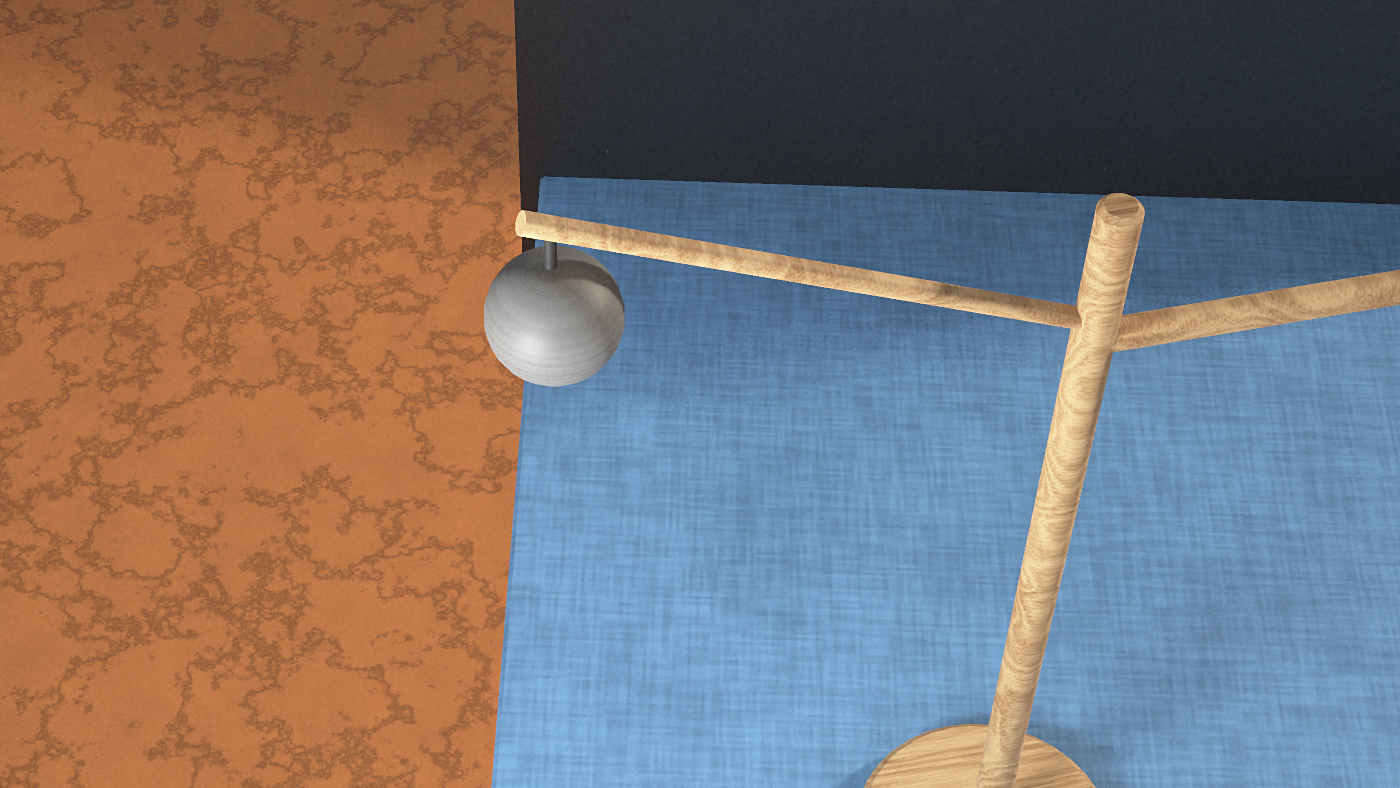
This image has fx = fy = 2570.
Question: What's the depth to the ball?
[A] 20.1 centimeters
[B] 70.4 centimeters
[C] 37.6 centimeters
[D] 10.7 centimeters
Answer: B

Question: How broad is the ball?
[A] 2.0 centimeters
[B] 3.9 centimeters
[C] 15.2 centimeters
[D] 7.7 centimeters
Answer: B

